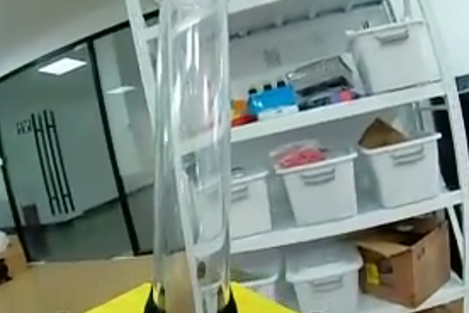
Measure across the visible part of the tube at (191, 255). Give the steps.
Physical span ~ 2.0 cm
Edge pixels: (155, 255), (228, 256)
Span in the image = sqrt((228 - 155)**2 + (256 - 255)**2) = 73 px
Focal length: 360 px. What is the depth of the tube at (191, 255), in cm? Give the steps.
Depth = focal length * physical span / span in the image = 360 * 2.0 / 73 = 9.9 cm
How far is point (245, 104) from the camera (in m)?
1.489
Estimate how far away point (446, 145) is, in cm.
134.0
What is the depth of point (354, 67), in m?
1.456
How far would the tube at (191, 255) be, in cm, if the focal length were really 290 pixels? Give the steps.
Depth = focal length * physical span / span in the image = 290 * 2.0 / 73 = 7.9 cm
